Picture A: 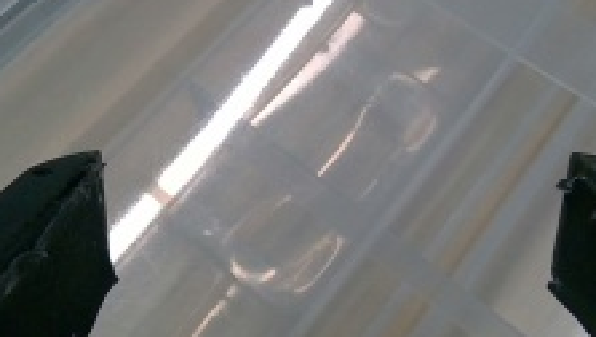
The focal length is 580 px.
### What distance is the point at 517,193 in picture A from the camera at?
28.7 centimeters

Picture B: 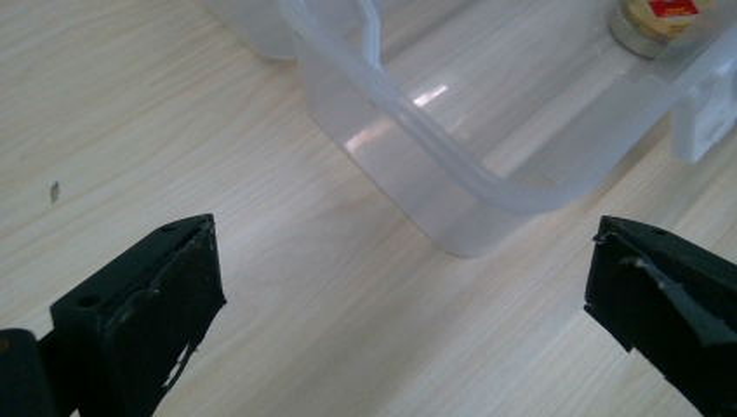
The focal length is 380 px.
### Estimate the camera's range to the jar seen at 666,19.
28.7 centimeters

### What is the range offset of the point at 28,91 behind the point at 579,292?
4.4 centimeters

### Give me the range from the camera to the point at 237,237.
23.9 centimeters

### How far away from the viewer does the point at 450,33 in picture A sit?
32.3 centimeters

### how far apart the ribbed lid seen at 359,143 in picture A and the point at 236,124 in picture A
6.4 centimeters

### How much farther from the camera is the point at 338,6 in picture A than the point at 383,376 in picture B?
11.8 centimeters

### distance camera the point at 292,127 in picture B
27.2 centimeters

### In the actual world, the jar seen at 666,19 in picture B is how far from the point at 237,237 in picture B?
35.5 centimeters

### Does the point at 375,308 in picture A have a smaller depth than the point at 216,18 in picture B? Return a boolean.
true

